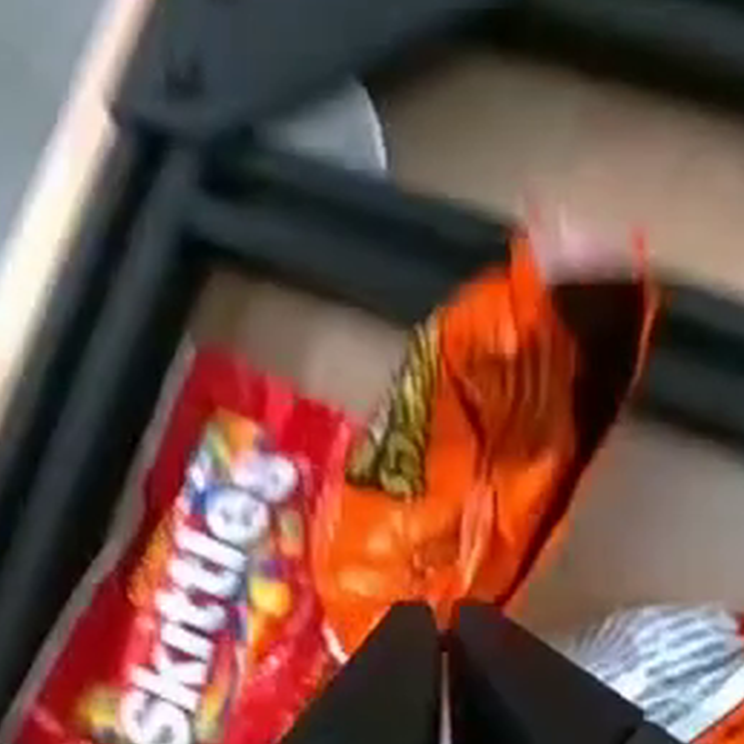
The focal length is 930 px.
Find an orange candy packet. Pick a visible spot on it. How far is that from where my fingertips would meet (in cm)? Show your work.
Where the fingertips would meet: pixel (452, 638), depth ≈ 10.9 cm
Orange candy packet: pixel (481, 426), depth ≈ 13.3 cm
Forward = object depth − fingertip depth = 13.3 − 10.9 = 2.4 cm
Right of the fingertips ≈ 0.6 cm
Down from the fingertips ≈ -2.6 cm
Distance = √(forward² + right² + down²) = √(2.4² + 0.6² + (-2.6)²) = 3.6 cm
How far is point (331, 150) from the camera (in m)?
0.160
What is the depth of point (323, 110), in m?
0.160
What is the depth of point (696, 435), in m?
0.163
